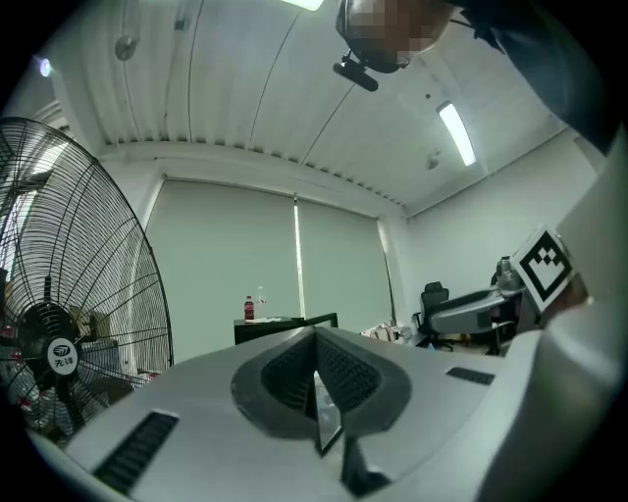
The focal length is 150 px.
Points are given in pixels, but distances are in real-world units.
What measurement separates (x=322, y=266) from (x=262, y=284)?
0.813m

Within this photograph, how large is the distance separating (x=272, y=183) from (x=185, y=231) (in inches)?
48.03

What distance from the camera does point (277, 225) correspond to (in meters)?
1.836

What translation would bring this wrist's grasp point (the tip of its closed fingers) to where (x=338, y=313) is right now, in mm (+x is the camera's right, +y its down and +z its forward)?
(325, 750, 1754)

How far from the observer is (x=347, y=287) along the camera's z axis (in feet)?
6.766

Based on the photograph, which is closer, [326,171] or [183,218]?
[183,218]

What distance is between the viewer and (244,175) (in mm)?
1696

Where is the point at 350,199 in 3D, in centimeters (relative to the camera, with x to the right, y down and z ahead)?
(65.8, -92.7, 244.5)

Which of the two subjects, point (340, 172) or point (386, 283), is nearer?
point (340, 172)

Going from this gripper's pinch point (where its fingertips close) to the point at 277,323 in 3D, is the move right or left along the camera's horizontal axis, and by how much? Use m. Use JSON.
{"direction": "left", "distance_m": 0.213}

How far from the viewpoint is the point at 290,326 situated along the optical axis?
2.756 ft

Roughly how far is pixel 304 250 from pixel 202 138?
76.94 inches

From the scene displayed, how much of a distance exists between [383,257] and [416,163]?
68.53 inches

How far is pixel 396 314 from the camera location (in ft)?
7.671

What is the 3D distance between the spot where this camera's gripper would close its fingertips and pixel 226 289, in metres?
1.564

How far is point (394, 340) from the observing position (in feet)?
6.274

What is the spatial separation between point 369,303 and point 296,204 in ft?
6.145

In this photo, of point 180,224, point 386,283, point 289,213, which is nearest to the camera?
point 180,224

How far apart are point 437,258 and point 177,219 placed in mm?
4305

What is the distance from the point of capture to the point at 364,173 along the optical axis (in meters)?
2.141

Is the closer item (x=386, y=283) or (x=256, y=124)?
(x=256, y=124)

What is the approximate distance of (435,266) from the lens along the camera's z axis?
2.551m

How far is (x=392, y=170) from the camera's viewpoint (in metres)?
2.047

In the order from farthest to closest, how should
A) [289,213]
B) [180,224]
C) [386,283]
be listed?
[386,283] → [289,213] → [180,224]

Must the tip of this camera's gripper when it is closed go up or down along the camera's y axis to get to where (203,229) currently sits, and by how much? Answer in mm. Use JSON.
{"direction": "up", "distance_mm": 305}

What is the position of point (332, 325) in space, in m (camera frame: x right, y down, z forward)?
(0.148, 0.556, 1.064)

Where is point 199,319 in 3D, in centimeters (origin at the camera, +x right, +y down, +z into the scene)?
(-108.8, 64.1, 115.0)
